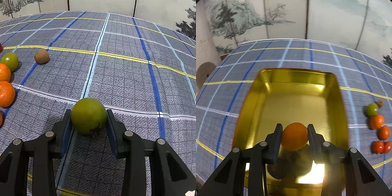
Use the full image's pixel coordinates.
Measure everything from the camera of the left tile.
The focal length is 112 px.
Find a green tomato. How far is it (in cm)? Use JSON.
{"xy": [88, 115], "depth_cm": 9.4}
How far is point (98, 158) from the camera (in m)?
0.096
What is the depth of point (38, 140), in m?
0.066
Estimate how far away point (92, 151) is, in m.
0.102
